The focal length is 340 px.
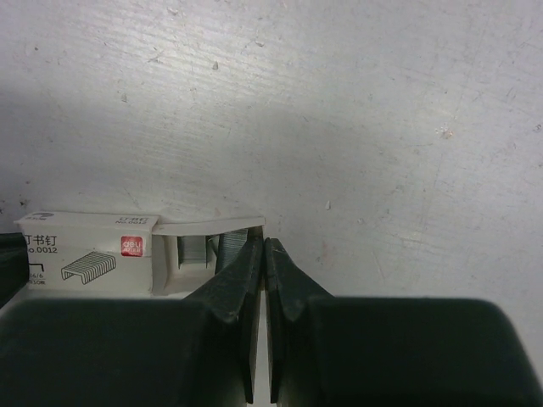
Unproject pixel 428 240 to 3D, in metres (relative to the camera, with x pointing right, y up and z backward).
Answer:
(0.077, -0.018, -0.162)

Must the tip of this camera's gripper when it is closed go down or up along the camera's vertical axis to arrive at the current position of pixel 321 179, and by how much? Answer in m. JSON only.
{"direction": "up", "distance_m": 0.029}

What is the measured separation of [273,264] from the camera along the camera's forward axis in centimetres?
10.7

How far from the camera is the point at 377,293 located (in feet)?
0.549

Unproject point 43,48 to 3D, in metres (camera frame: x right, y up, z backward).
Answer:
(-0.088, 0.060, -0.129)

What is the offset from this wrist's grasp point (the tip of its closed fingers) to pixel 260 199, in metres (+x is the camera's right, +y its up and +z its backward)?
(-0.001, 0.020, -0.001)

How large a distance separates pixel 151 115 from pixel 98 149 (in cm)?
2.7

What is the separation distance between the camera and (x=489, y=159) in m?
0.153

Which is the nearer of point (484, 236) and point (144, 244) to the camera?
point (144, 244)

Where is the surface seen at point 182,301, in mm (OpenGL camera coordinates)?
(-9, -10, -35)

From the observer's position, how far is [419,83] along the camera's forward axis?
0.143 meters

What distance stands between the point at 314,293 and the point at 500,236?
5.13 inches

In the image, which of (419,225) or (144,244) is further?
(419,225)

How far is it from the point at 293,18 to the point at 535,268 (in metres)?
0.171

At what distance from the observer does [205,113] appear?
0.458 ft

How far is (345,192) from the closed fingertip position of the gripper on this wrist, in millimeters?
44

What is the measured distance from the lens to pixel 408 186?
0.154 m

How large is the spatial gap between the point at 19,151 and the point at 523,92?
0.219 m

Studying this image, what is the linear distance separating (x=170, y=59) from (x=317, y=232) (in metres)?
0.098

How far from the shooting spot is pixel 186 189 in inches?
5.79

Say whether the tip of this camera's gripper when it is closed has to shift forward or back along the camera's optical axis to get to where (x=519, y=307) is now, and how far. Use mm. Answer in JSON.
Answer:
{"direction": "forward", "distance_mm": 26}

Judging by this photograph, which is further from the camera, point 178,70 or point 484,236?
point 484,236

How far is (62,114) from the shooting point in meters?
0.136

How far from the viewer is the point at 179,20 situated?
130mm
